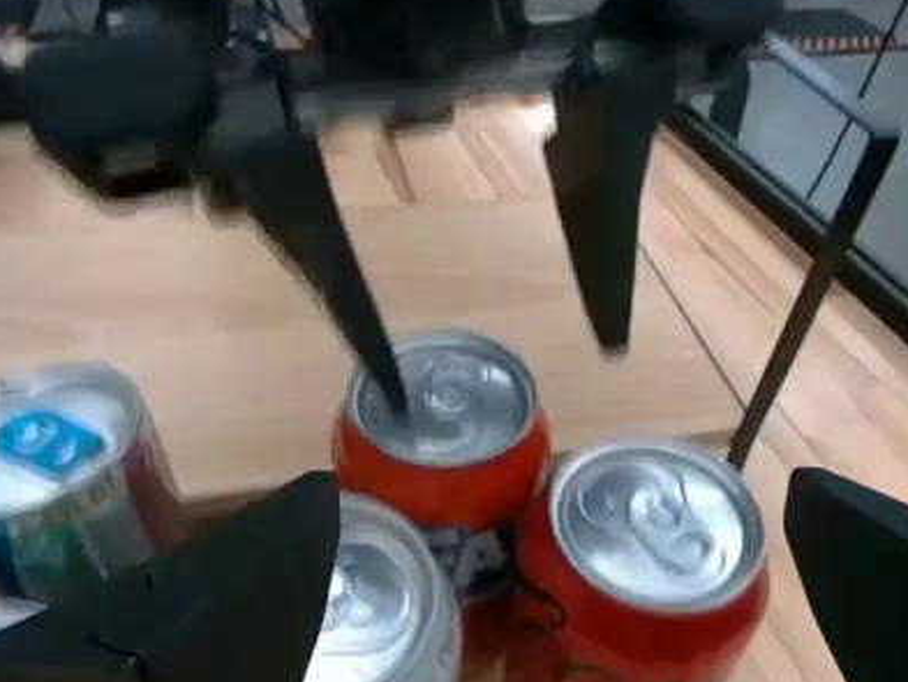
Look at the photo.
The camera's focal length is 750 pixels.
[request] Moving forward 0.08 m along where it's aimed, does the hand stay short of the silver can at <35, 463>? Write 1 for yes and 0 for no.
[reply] 0
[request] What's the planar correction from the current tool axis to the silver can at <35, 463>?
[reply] left: 114 mm, down: 23 mm
